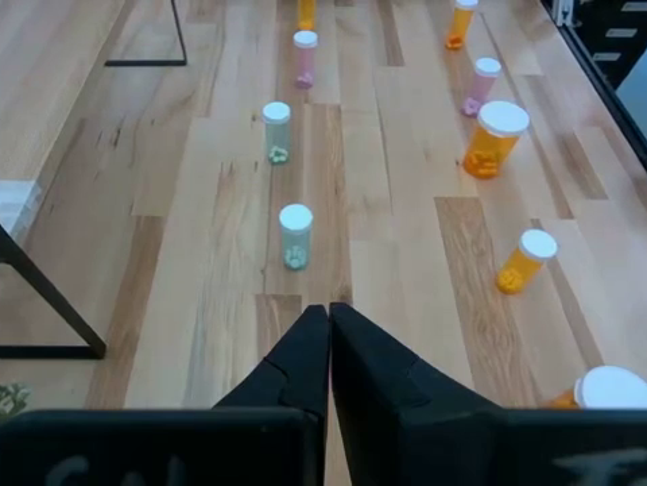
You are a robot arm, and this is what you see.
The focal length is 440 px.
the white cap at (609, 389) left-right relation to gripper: right
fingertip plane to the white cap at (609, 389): 4.9 inches
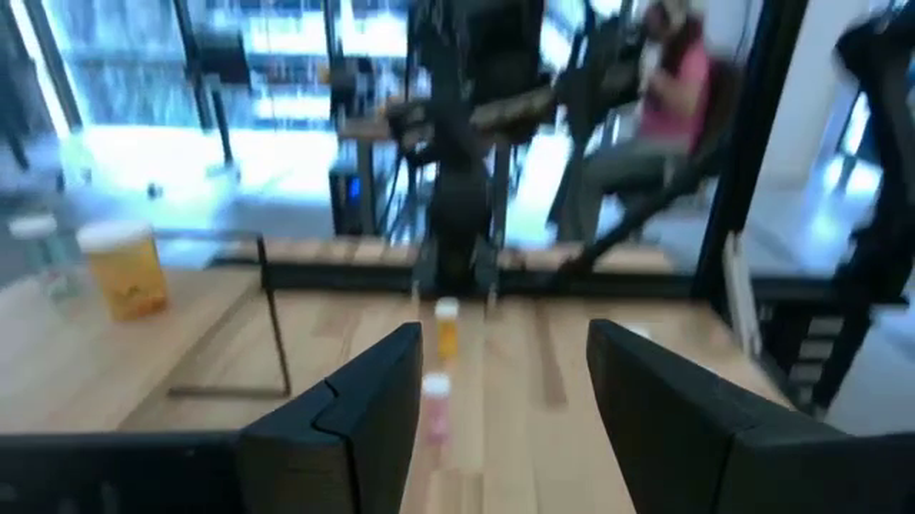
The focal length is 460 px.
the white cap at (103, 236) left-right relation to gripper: left
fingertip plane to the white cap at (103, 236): 8.2 inches
